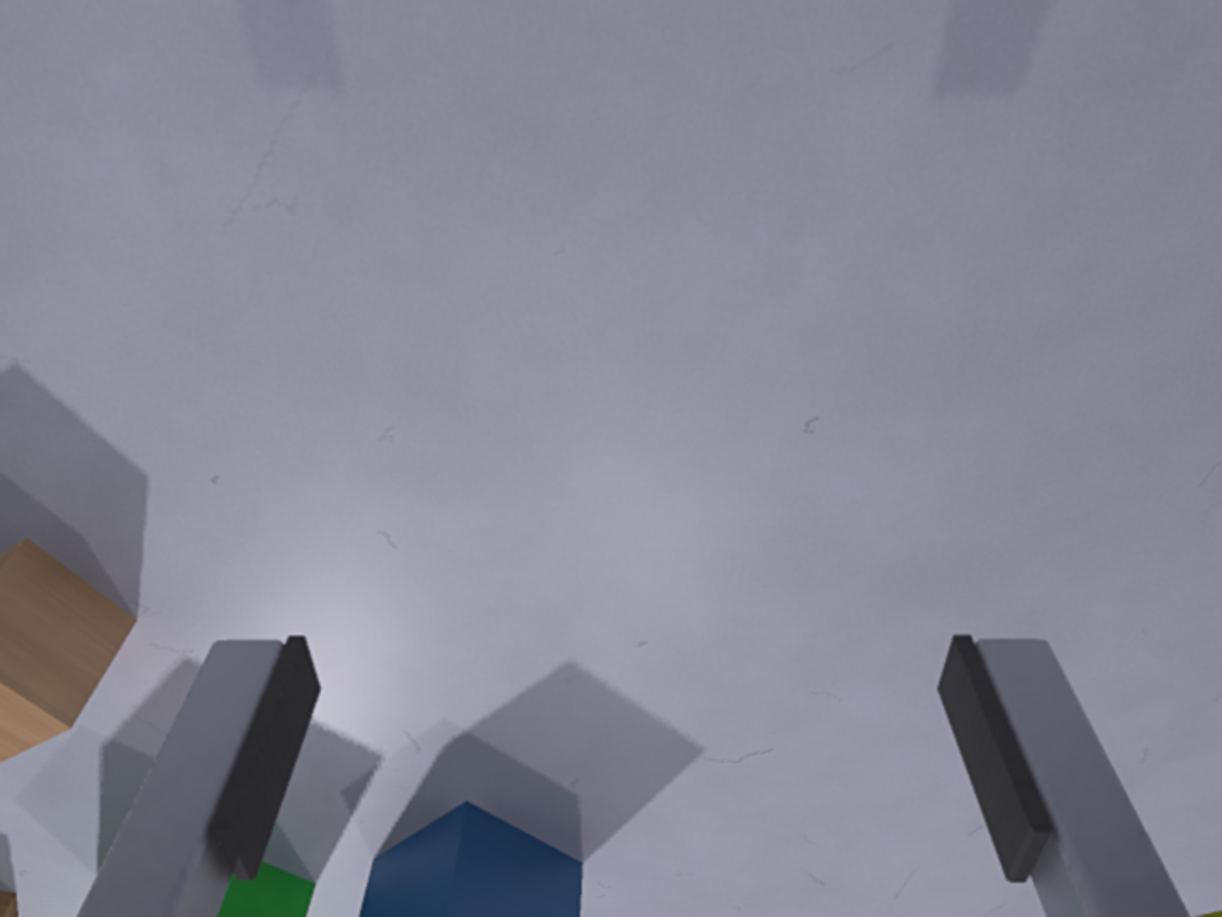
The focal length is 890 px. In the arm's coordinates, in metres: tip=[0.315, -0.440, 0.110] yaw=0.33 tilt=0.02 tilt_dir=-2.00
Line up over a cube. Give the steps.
Cube: pixel (50, 646)
Where the gripper would land: (631, 403)
Gap right in the image ~ -0.121 m
Gap up in the image ~ -0.048 m
Image right, in the arm's axes = (cos(yaw), sin(yaw)) = (cos(0.33), sin(0.33)) = (0.946, 0.324)
Image up, in the arm's axes = (-sin(yaw), cos(yaw)) = (-0.324, 0.946)
Move = gap right * image right + gap up * image up = -0.121 * (0.946, 0.324) + (-0.048) * (-0.324, 0.946) = (-0.099, -0.085) m
New position = tip + move = (0.315, -0.440) + (-0.099, -0.085) = (0.216, -0.525) m
Length of the move = sqrt((-0.099)**2 + (-0.085)**2) = 0.130 m
Lined up before the move (within 0.02 m)? 0.130 >= 0.02, so no
